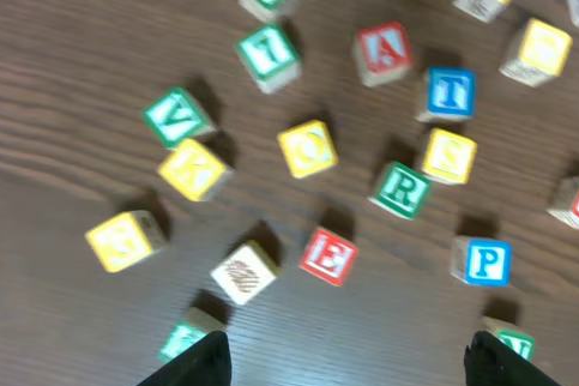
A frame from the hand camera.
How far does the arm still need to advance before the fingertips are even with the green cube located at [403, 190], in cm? 17.1
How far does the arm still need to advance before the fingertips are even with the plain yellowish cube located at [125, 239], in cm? 14.4
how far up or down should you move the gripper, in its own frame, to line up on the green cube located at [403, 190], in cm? 2.7 down
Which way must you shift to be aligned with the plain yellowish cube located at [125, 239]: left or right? left
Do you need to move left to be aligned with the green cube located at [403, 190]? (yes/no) No.
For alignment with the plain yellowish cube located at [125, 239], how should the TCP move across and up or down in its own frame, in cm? 14.0 to the left, 5.0 down
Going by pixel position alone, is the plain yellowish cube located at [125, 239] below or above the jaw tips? Above.
